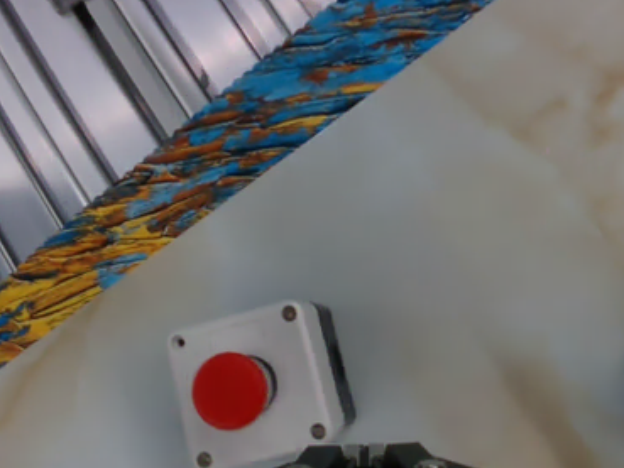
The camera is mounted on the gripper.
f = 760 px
Q: How far off is pixel (487, 413) from whoever took this picture?
A: Maybe 411 mm.
Q: Estimate depth: pixel (80, 95).
A: About 497 mm from the camera.
Q: Please compute the straight-line distance between pixel (487, 413) and pixel (80, 95).
A: 316 mm
Q: I'd like to know which is nearer the camera: pixel (452, 124) or pixel (24, 139).
A: Pixel (452, 124) is nearer.
Q: In this photo, does pixel (271, 44) lie less than 990 mm from the point the shot was taken from?
A: yes
Q: What's the straight distance from pixel (24, 139) over to pixel (379, 90)?
A: Somewhere around 228 mm.
Q: Determine the distance from pixel (452, 124) to pixel (271, 44).
A: I'd say 121 mm.
Q: i need the depth for pixel (379, 90)
A: 450 mm.
